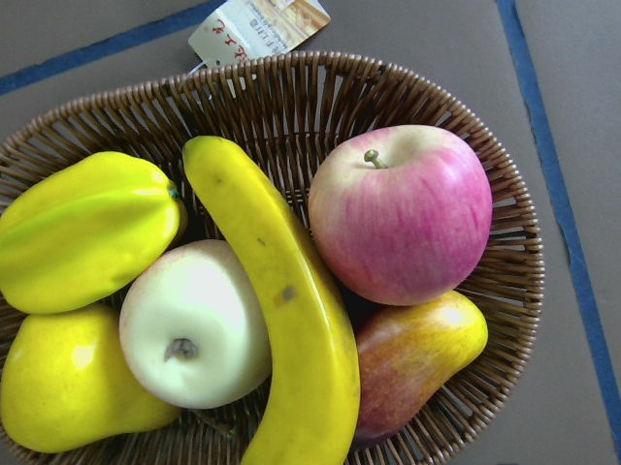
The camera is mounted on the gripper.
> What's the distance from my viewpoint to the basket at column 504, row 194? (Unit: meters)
0.221 meters.
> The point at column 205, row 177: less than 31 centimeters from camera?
Yes.
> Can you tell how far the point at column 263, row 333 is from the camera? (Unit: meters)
0.201 meters.
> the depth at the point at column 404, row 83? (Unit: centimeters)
21.5 centimeters.
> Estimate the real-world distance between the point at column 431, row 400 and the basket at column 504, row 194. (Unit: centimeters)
11.8 centimeters.
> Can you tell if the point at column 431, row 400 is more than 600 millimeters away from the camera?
No.
